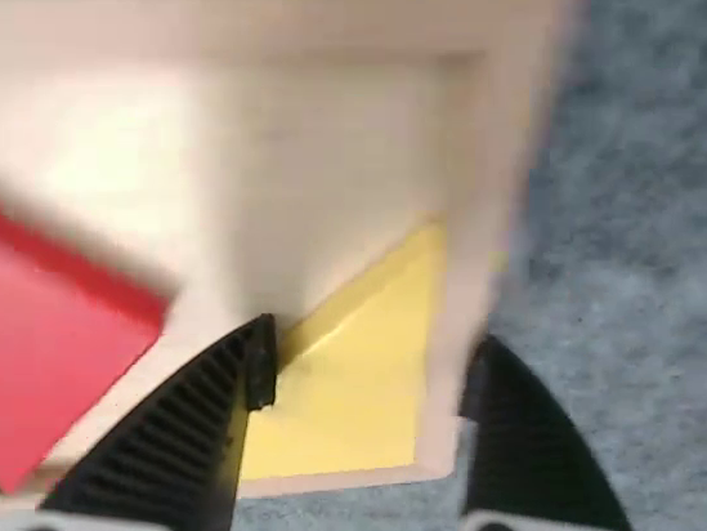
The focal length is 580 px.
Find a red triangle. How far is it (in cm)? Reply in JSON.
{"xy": [16, 343], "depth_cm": 11.3}
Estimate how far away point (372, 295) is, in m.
0.114
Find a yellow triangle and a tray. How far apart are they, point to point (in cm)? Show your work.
Yellow triangle: at (362, 382), depth ≈ 13.2 cm
Tray: at (299, 8), depth ≈ 7.8 cm
Offset in the image plane ≈ 6.3 cm
Depth offset = 13.2 - 7.8 = 5.4 cm
Straight-line distance = sqrt(offset in the image plane^2 + depth offset^2) = sqrt(6.3^2 + 5.4^2) = 8.3 cm
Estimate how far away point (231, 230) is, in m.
0.106
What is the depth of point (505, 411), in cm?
10.0
